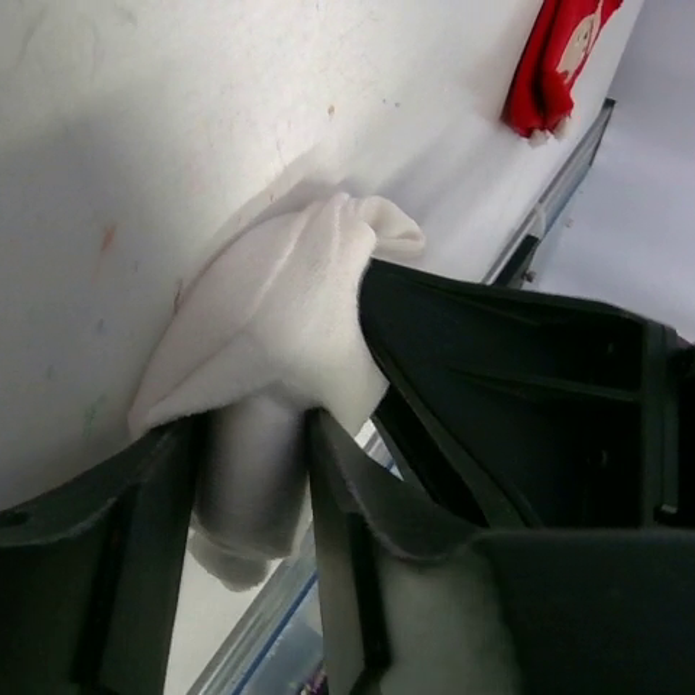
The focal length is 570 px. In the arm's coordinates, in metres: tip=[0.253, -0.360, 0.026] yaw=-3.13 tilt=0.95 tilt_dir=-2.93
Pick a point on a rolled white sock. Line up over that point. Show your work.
Rolled white sock: at (277, 297)
Where the gripper would land: (251, 418)
Gap right in the picture: about 0.009 m
Gap up in the picture: about 0.035 m
Picture right, in the arm's axes = (cos(yaw), sin(yaw)) = (cos(-3.13), sin(-3.13)) = (-1.000, -0.012)
Picture up, in the arm's axes = (-sin(yaw), cos(yaw)) = (0.012, -1.000)
Move = gap right * picture right + gap up * picture up = 0.009 * (-1.000, -0.012) + 0.035 * (0.012, -1.000) = (-0.009, -0.035) m
New position = tip + move = (0.253, -0.360) + (-0.009, -0.035) = (0.244, -0.395) m
Length of the move = sqrt((-0.009)^2 + (-0.035)^2) = 0.036 m
Lined up to begin with (within 0.02 m)? 0.036 >= 0.02, so no
